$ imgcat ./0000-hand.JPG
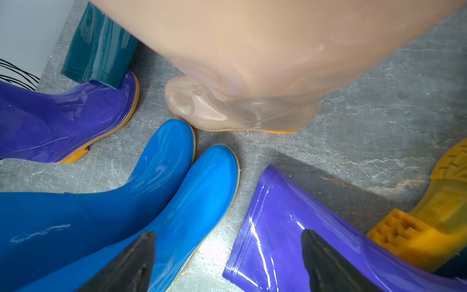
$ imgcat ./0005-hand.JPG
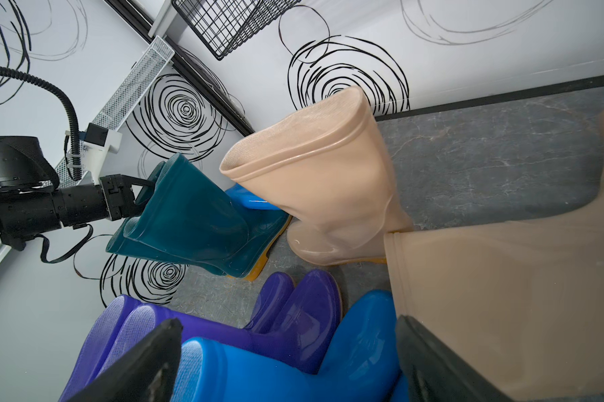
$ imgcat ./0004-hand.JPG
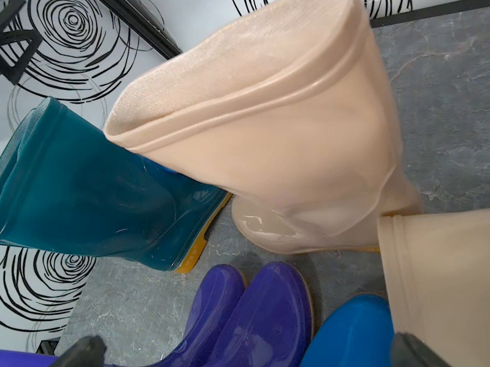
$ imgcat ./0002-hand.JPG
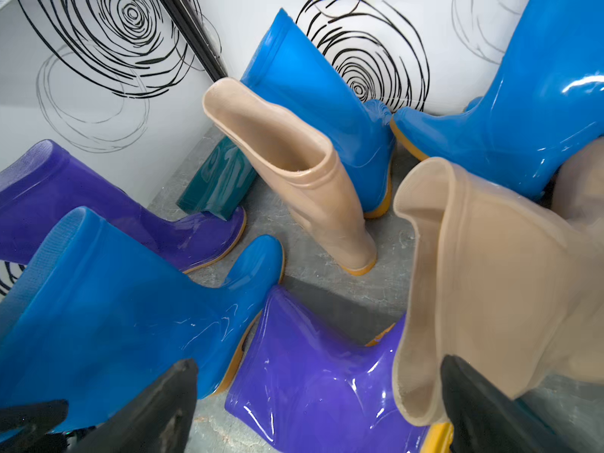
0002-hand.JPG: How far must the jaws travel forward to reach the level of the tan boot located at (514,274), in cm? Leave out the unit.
7.6

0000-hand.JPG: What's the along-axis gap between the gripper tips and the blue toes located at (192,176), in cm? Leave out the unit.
13.4

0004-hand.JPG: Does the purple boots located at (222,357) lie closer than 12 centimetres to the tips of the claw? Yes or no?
no

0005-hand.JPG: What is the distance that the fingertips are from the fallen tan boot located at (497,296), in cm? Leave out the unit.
22.3

